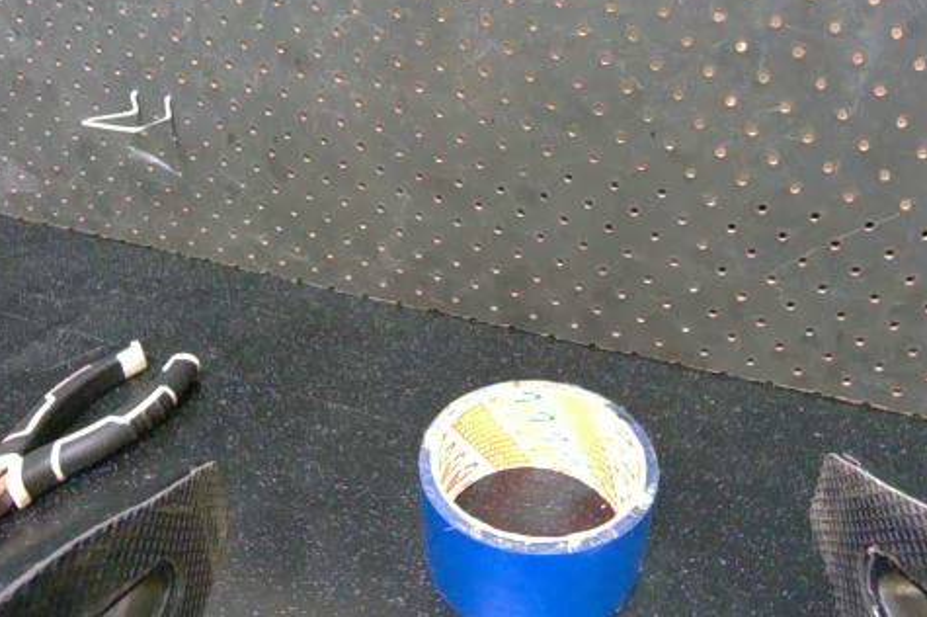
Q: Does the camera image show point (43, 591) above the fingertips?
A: no
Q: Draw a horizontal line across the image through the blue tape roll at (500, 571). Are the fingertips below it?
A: no
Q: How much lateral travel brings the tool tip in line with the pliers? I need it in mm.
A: left: 217 mm
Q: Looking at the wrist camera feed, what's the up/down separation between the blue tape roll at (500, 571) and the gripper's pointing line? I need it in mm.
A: down: 117 mm
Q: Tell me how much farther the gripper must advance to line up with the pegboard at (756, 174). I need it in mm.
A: 238 mm
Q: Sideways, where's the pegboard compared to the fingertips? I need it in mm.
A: right: 114 mm
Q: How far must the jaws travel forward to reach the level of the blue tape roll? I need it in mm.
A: 68 mm
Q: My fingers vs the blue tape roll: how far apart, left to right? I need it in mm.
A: left: 9 mm
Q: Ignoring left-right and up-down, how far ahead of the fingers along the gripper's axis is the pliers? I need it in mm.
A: 131 mm
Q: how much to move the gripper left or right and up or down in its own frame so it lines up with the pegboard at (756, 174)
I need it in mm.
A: right: 114 mm, then down: 36 mm
